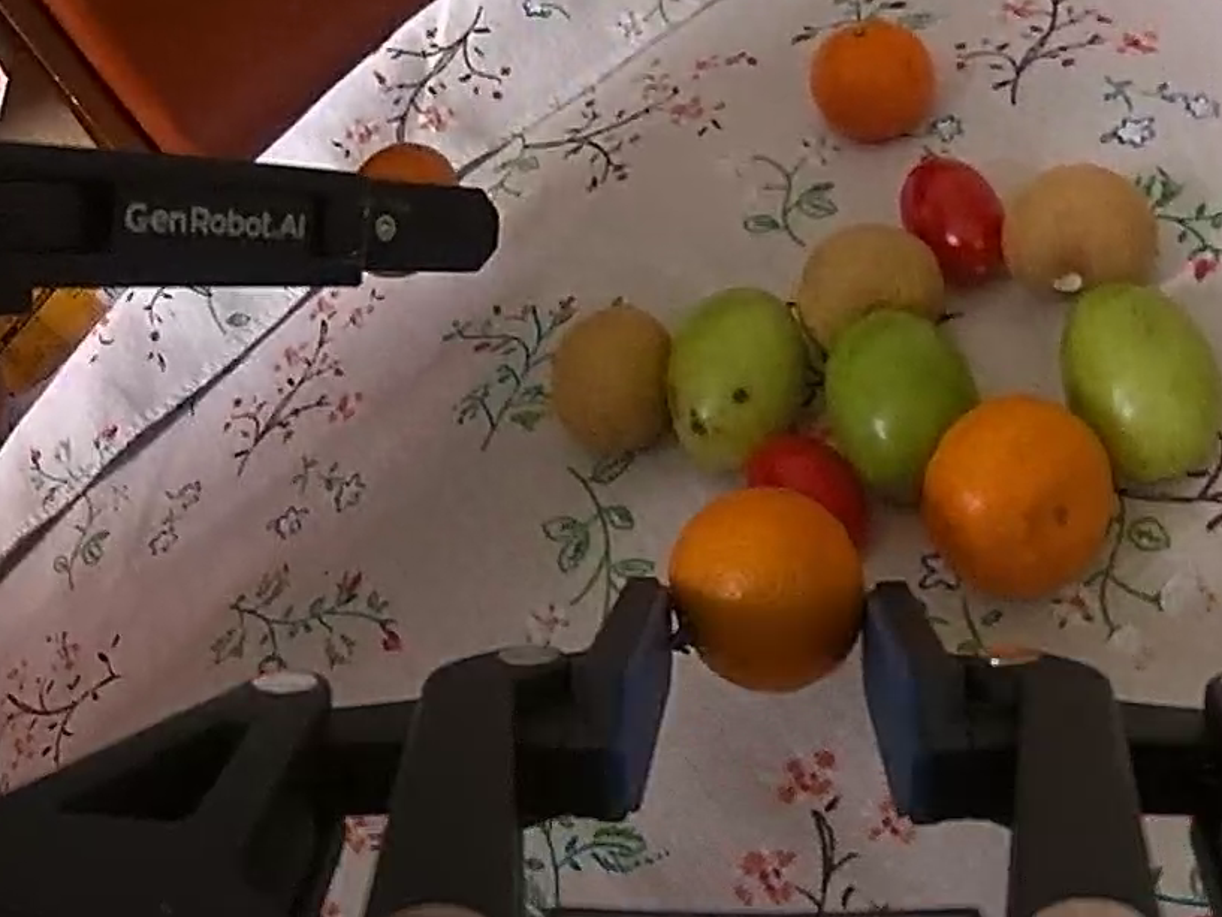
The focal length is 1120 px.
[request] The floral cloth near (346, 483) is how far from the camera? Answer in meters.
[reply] 0.255 meters
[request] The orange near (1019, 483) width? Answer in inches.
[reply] 1.2 inches
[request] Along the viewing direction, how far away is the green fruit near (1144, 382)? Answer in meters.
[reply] 0.178 meters
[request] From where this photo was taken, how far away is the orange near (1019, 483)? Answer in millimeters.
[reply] 170 millimeters
